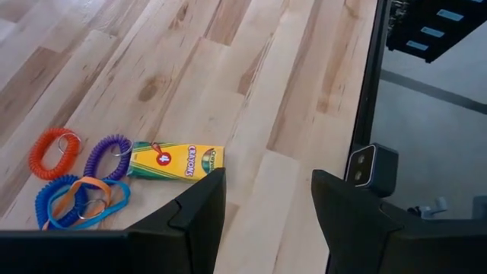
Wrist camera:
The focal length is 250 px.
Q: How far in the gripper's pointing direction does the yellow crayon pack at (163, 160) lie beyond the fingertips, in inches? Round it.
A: 5
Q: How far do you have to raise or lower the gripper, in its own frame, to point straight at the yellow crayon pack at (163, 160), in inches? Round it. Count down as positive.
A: 2
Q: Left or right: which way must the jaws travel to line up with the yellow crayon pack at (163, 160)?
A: left
